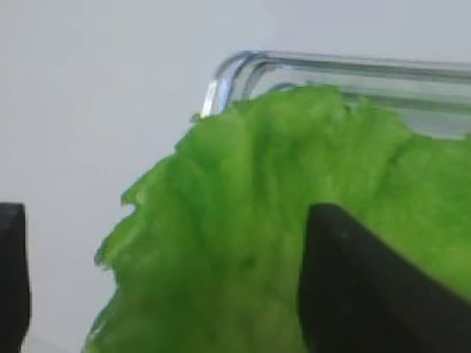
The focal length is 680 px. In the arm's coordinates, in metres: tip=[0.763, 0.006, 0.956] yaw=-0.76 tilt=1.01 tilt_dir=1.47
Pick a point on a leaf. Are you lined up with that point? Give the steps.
Leaf: at (258, 234)
Going straight down, the gripper lands at: (437, 303)
Offset right in the picture ≈ -0.008 m
Offset up in the picture ≈ 0.010 m
Picture right, in the arm's axes = (cos(yaw), sin(yaw)) = (cos(-0.76), sin(-0.76)) = (0.725, -0.689)
Picture up, in the arm's axes = (-sin(yaw), cos(yaw)) = (0.689, 0.725)
Move = offset right * picture right + offset up * picture up = -0.008 * (0.725, -0.689) + 0.010 * (0.689, 0.725) = (0.001, 0.013) m
Target = tip + move = (0.763, 0.006) + (0.001, 0.013) = (0.764, 0.019) m
Length of the move = sqrt(0.001^2 + 0.013^2) = 0.013 m
Lined up (within 0.02 m)? 0.013 < 0.02, so yes
